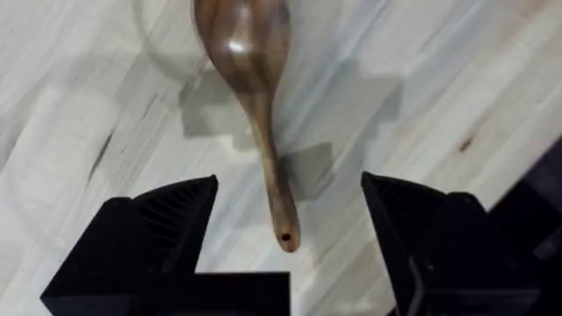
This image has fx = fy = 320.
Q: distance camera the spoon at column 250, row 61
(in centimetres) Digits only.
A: 23.0
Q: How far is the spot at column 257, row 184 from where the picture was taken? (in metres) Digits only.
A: 0.294
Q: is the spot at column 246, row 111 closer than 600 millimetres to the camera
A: yes
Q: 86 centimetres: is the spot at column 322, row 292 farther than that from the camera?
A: no
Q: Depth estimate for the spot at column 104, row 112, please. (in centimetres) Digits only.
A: 25.6
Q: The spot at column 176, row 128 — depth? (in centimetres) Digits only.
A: 26.7
